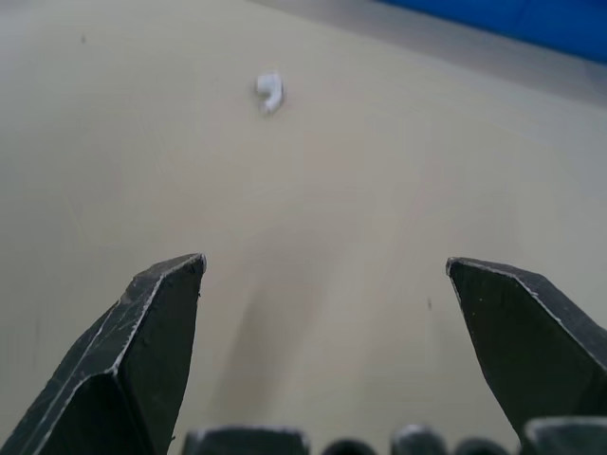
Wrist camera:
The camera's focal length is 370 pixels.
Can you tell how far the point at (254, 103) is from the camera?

20.9 cm

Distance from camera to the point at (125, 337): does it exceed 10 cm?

no

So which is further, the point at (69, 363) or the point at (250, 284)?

the point at (250, 284)

